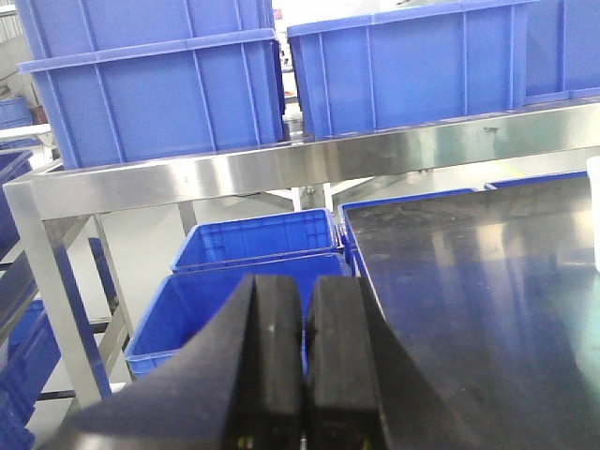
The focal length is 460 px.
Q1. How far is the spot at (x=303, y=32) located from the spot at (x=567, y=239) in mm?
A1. 410 mm

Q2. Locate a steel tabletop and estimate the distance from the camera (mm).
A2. (x=469, y=282), 432 mm

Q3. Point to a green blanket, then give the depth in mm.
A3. not found

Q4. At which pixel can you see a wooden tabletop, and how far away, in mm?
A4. not in view

